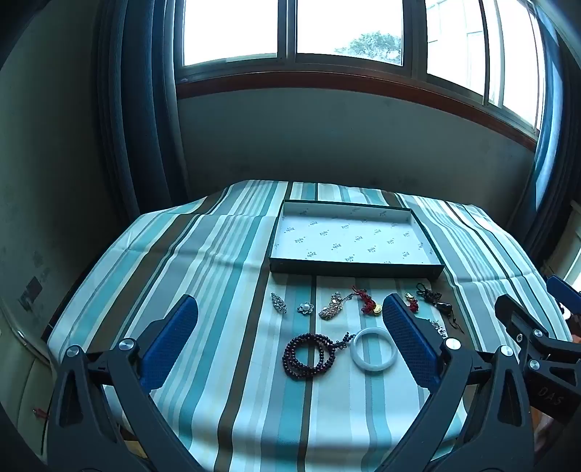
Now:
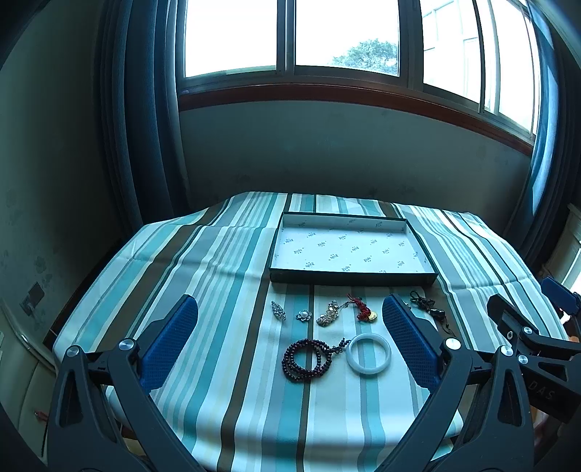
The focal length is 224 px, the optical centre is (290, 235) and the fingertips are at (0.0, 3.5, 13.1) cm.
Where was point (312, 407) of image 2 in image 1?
[314, 406]
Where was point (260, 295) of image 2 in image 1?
[259, 287]
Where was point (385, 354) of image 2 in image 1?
[391, 349]
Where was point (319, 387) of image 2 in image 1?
[322, 385]
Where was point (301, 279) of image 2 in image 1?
[303, 269]
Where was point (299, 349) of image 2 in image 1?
[300, 345]
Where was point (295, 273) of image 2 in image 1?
[296, 263]
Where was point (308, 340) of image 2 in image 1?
[310, 334]
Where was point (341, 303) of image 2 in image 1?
[345, 295]
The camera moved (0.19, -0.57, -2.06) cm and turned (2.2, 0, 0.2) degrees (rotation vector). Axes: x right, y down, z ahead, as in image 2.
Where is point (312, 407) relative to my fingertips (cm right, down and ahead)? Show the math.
Match in image 1: (314, 406)
Lens distortion: too large to triangulate
Depth ≈ 22.0 cm
Right of the camera ≈ 2.8 cm
Down from the camera ≈ 21.6 cm
Offset = (right, down, depth) − fingertips = (2.8, 21.6, 22.0) − (0.0, 3.5, 13.1) = (2.8, 18.1, 8.9) cm
Would the fingertips close on that exact spot? no
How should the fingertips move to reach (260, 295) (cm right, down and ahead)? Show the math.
Match in image 1: (259, 287)
Lens distortion: small
Without the rotation = (259, 287) rotated by (-2.2, 0, -0.2) degrees = (259, 296)
Disparity in x = 259 − 260 = -1 px, too small to triangulate
Depth ≈ 38.1 cm
Right of the camera ≈ -5.2 cm
Down from the camera ≈ 10.5 cm
Offset = (right, down, depth) − fingertips = (-5.2, 10.5, 38.1) − (0.0, 3.5, 13.1) = (-5.2, 7.0, 25.0) cm
Would the fingertips close on that exact spot? no
